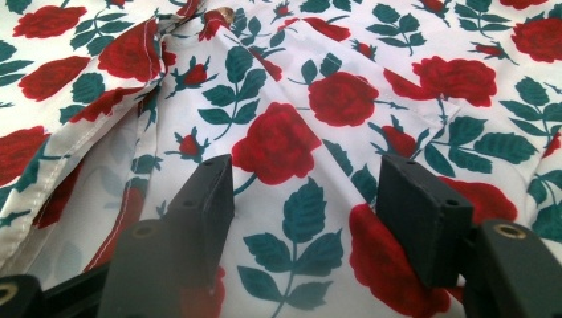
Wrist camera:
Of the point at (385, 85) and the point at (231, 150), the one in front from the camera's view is the point at (231, 150).
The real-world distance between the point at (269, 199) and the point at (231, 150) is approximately 2.3 cm.
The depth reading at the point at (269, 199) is 8.8 cm.
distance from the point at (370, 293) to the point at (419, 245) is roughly 1.8 cm
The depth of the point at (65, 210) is 8.8 cm.
